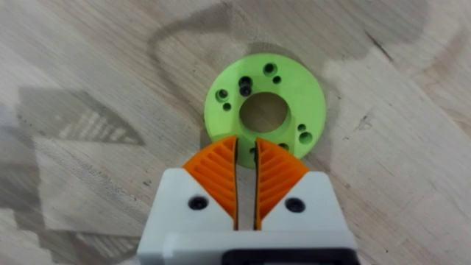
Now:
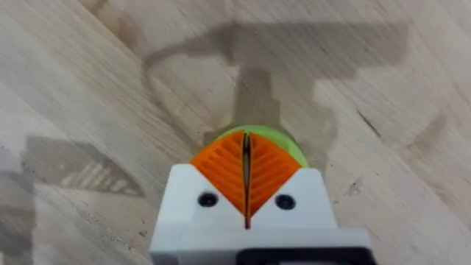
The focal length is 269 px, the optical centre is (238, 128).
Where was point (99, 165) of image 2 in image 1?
[95, 114]
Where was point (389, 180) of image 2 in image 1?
[404, 111]
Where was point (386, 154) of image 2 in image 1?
[400, 81]
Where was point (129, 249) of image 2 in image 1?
[135, 199]
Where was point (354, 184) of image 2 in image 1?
[365, 117]
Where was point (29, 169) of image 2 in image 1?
[26, 123]
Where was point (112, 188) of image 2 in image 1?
[111, 138]
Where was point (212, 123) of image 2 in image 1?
[207, 59]
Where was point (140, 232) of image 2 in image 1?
[144, 182]
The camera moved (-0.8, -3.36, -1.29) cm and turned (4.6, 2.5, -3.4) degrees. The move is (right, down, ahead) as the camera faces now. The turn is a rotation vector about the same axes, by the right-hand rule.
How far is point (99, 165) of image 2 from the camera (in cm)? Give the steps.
Match in image 1: (95, 114)
Lens distortion: small
Corrected for the turn = (95, 114) rotated by (-4.6, -2.5, 3.4) degrees = (80, 127)
Shift in y = 127 − 165 = -38 px
Pixels from centre = 127 − 128 = -1 px
Depth = (focal length × move down − pixels from centre × move ahead) ÷ shift = (269 × (-3.36) − (-1) × (-1.29)) ÷ (-38) = (-903.84 − 1.29) ÷ (-38) = -905.13 ÷ (-38) = 23.8 cm
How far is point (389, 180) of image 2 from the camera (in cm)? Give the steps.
Match in image 1: (404, 111)
Lens distortion: small
Corrected for the turn = (404, 111) rotated by (-4.6, -2.5, 3.4) degrees = (388, 142)
Shift in y = 142 − 180 = -38 px
Pixels from centre = 142 − 128 = 14 px
Depth = (focal length × move down − pixels from centre × move ahead) ÷ shift = (269 × (-3.36) − 14 × (-1.29)) ÷ (-38) = (-903.84 − (-18.06)) ÷ (-38) = -885.78 ÷ (-38) = 23.3 cm
